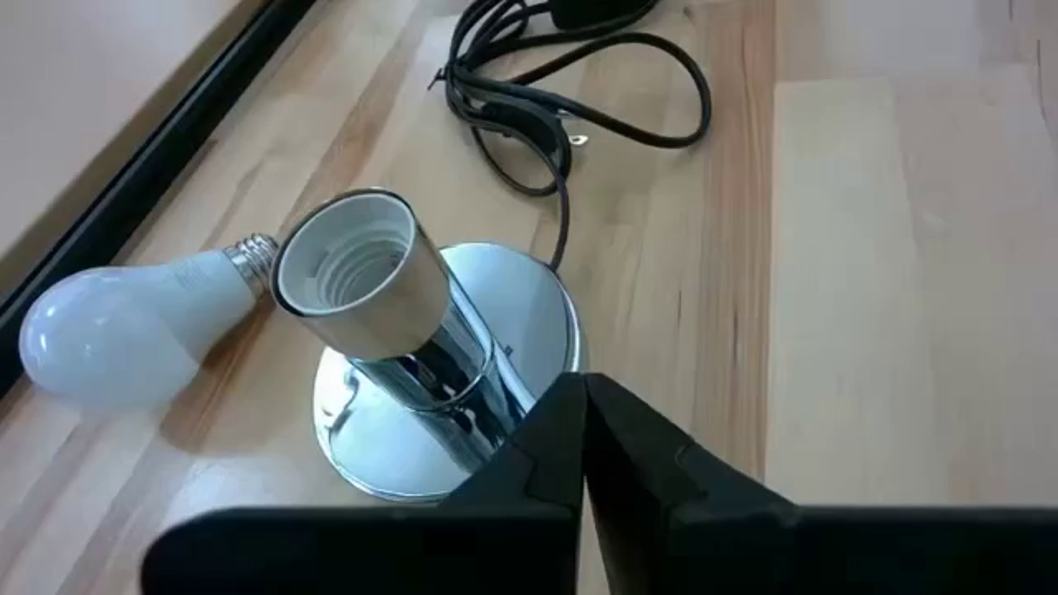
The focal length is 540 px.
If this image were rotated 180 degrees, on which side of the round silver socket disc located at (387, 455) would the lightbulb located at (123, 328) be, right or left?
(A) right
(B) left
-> (A)
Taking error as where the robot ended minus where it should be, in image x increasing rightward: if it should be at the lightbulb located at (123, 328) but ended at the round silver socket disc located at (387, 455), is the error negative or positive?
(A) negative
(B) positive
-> (B)
